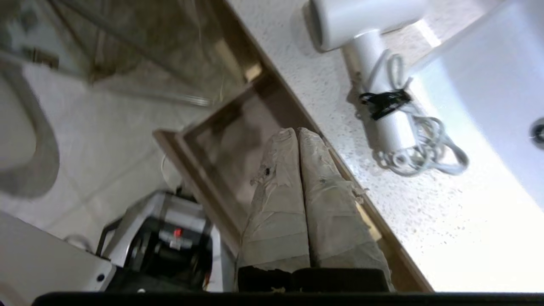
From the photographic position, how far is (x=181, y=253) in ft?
3.364

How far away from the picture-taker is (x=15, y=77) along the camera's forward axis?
1295 millimetres

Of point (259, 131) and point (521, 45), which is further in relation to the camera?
point (259, 131)

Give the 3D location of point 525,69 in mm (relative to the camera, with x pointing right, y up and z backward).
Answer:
(454, 152, -488)

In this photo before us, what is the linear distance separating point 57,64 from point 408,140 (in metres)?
1.237

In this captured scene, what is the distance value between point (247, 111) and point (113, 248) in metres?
0.723

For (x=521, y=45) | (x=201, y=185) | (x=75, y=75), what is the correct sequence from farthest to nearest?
(x=75, y=75) → (x=201, y=185) → (x=521, y=45)

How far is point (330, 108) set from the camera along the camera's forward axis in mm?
381

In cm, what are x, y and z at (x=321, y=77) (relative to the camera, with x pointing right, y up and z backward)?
(6.8, 10.7, -38.1)

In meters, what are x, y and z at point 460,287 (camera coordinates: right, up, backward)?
(0.257, -0.182, -0.373)

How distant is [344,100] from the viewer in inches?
14.93

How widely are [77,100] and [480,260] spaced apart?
155.4 cm

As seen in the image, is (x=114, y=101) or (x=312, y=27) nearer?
(x=312, y=27)

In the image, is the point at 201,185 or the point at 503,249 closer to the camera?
the point at 503,249

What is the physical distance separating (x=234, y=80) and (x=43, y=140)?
37.57 inches

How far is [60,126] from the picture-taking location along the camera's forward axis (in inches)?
50.60

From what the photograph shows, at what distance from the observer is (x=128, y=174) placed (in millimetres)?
1269

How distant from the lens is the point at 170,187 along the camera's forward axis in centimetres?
126.3

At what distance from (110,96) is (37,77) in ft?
1.220

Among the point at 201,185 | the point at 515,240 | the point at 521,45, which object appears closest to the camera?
the point at 515,240

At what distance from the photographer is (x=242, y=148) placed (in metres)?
0.987

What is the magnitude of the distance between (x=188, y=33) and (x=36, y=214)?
111.3 cm

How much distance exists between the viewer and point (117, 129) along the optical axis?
1.269 m
